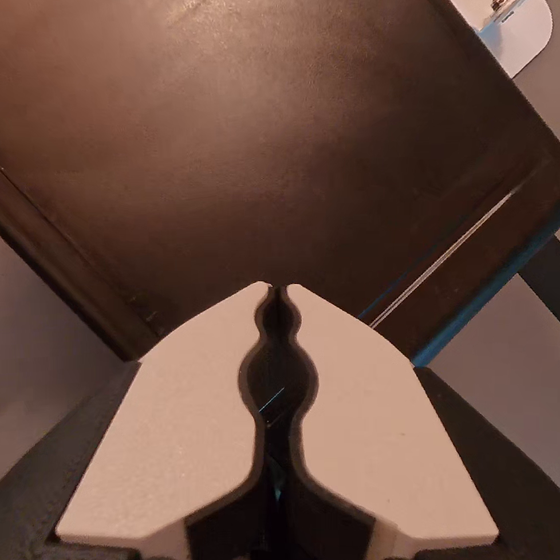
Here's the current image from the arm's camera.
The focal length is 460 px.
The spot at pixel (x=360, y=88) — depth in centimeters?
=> roughly 15.9 centimetres
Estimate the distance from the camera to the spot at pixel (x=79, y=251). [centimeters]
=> roughly 14.0 centimetres
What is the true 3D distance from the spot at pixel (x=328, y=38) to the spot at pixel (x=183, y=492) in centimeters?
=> roughly 14.7 centimetres
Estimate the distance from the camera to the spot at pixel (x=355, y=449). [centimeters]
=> roughly 7.5 centimetres
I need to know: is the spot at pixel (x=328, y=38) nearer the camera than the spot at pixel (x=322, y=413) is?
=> no
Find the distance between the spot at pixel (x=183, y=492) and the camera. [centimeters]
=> roughly 6.7 centimetres
